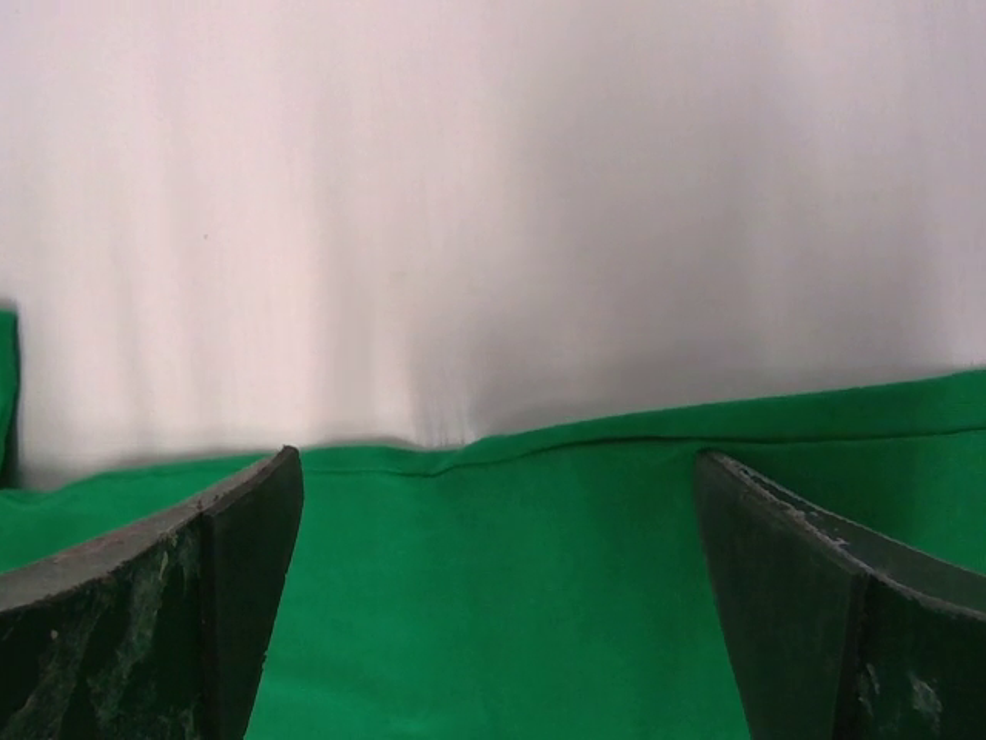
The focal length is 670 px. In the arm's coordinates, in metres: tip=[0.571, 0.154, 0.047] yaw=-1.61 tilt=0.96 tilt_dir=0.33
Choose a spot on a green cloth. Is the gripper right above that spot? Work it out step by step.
Green cloth: at (498, 612)
Going straight down, the gripper lands at: (532, 457)
Error right in the picture ≈ -0.010 m
Error up in the picture ≈ -0.041 m
Picture right, in the arm's axes = (cos(yaw), sin(yaw)) = (cos(-1.61), sin(-1.61)) = (-0.039, -0.999)
Picture up, in the arm's axes = (-sin(yaw), cos(yaw)) = (0.999, -0.039)
Move = error right × picture right + error up × picture up = -0.010 × (-0.039, -0.999) + (-0.041) × (0.999, -0.039) = (-0.041, 0.012) m
Target = tip + move = (0.571, 0.154) + (-0.041, 0.012) = (0.530, 0.166) m
Length of the move = √((-0.041)² + 0.012²) = 0.043 m
Lined up (within 0.02 m)? 0.043 ≥ 0.02, so no
